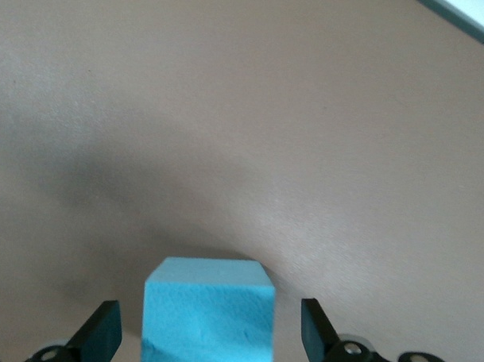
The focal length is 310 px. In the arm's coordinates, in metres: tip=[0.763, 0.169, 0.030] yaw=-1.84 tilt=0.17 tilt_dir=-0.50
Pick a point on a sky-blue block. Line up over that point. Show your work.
Sky-blue block: at (209, 311)
Spot straight below the gripper: (211, 303)
Offset right in the image ≈ 0.000 m
Offset up in the image ≈ 0.005 m (measured parallel to the ground, though from here the point appears below the landing spot)
Image right, in the arm's axes = (cos(yaw), sin(yaw)) = (cos(-1.84), sin(-1.84)) = (-0.266, -0.964)
Image up, in the arm's axes = (-sin(yaw), cos(yaw)) = (0.964, -0.266)
Move = offset right × image right + offset up × image up = 0.000 × (-0.266, -0.964) + 0.005 × (0.964, -0.266) = (0.005, -0.001) m
Target = tip + move = (0.763, 0.169) + (0.005, -0.001) = (0.768, 0.168) m
Length of the move = √(0.005² + (-0.001)²) = 0.005 m
Lined up before moving (within 0.02 m)? 0.005 < 0.02, so yes
